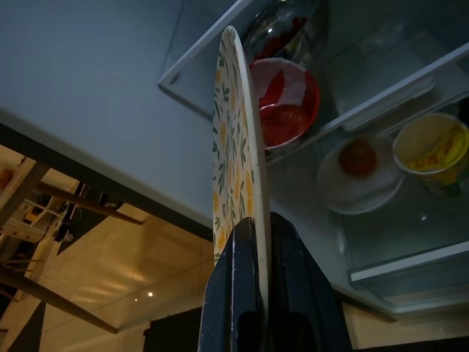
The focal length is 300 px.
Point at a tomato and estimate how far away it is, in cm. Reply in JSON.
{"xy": [359, 157], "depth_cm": 51.9}
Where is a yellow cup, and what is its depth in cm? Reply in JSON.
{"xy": [432, 150], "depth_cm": 39.3}
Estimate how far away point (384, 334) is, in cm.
66.9
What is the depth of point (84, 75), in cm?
26.4
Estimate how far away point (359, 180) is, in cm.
52.0
